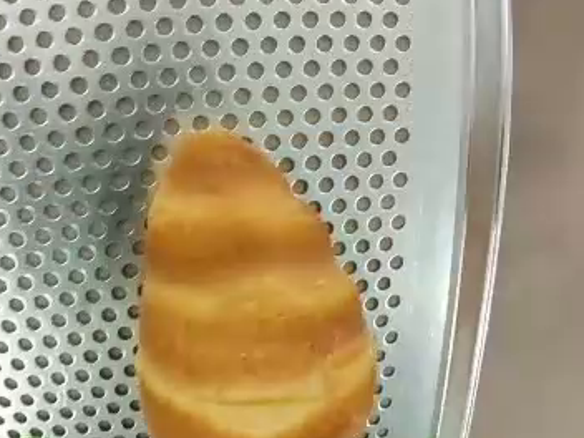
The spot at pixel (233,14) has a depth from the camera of 159 mm.
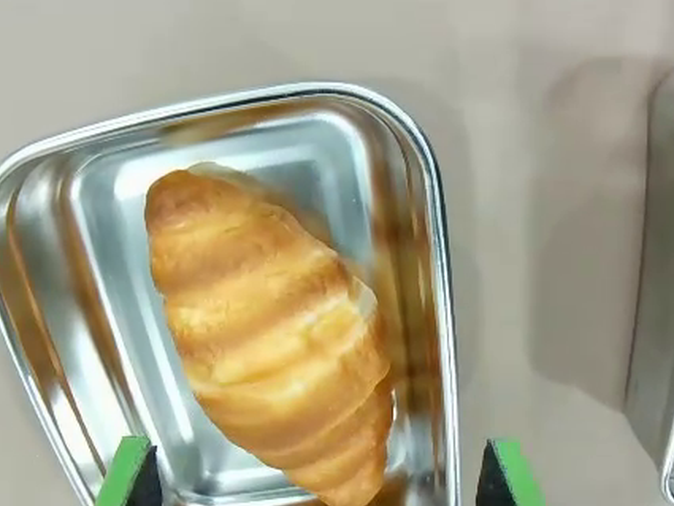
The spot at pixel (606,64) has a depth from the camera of 189 mm.
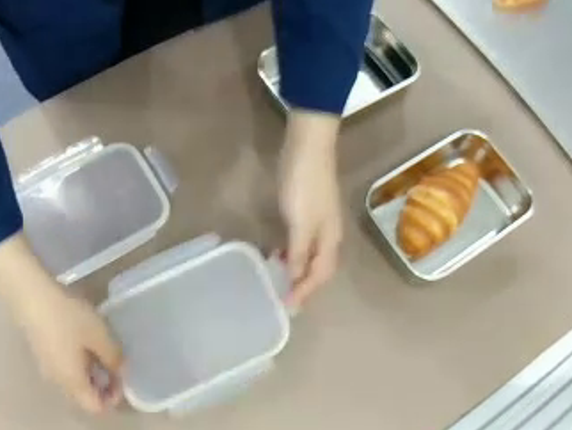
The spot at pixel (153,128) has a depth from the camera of 783 mm.
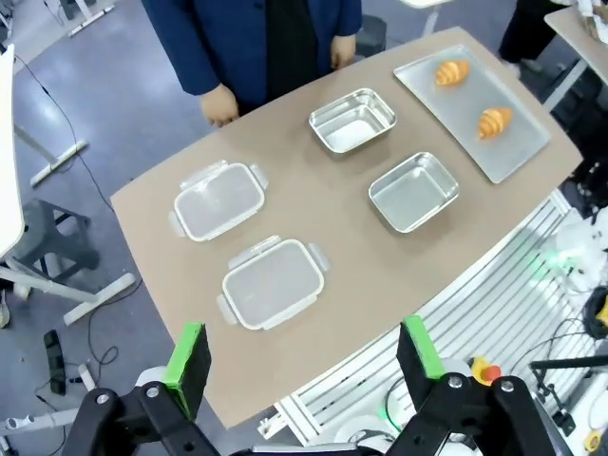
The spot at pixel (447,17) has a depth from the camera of 2185 mm.
